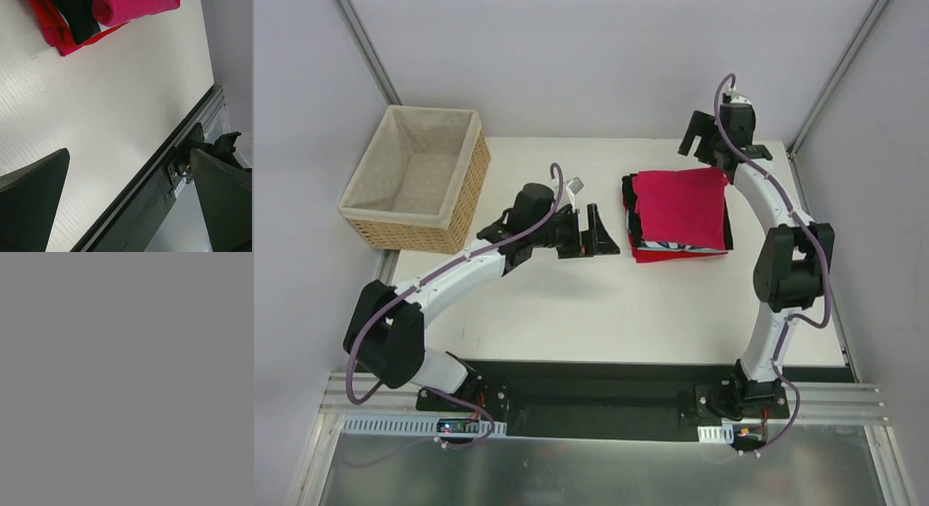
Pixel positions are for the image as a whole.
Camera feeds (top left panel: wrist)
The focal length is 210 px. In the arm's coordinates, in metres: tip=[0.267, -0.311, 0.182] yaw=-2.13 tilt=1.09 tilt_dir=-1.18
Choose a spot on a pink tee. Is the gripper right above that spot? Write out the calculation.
Pink tee: pixel (135, 9)
Going straight down, the gripper lands at: (32, 135)
Gap right in the picture ≈ 0.063 m
Gap up in the picture ≈ 0.139 m
Picture right, in the arm's axes = (cos(yaw), sin(yaw)) = (cos(-2.13), sin(-2.13)) = (-0.531, -0.848)
Picture up, in the arm's axes = (-sin(yaw), cos(yaw)) = (0.848, -0.531)
Move = gap right × picture right + gap up × picture up = 0.063 × (-0.531, -0.848) + 0.139 × (0.848, -0.531) = (0.084, -0.127) m
Target = tip + move = (0.267, -0.311) + (0.084, -0.127) = (0.351, -0.438) m
Distance to move = √(0.084² + (-0.127)²) = 0.152 m
Lined up (within 0.02 m)? 0.152 ≥ 0.02, so no
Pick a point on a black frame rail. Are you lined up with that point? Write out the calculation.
Black frame rail: pixel (171, 176)
Going straight down, the gripper lands at: (32, 135)
Gap right in the picture ≈ 0.324 m
Gap up in the picture ≈ -0.125 m
Picture right, in the arm's axes = (cos(yaw), sin(yaw)) = (cos(-2.13), sin(-2.13)) = (-0.531, -0.848)
Picture up, in the arm's axes = (-sin(yaw), cos(yaw)) = (0.848, -0.531)
Move = gap right × picture right + gap up × picture up = 0.324 × (-0.531, -0.848) + (-0.125) × (0.848, -0.531) = (-0.278, -0.208) m
Target = tip + move = (0.267, -0.311) + (-0.278, -0.208) = (-0.011, -0.519) m
Distance to move = √((-0.278)² + (-0.208)²) = 0.347 m
Lined up (within 0.02 m)? 0.347 ≥ 0.02, so no
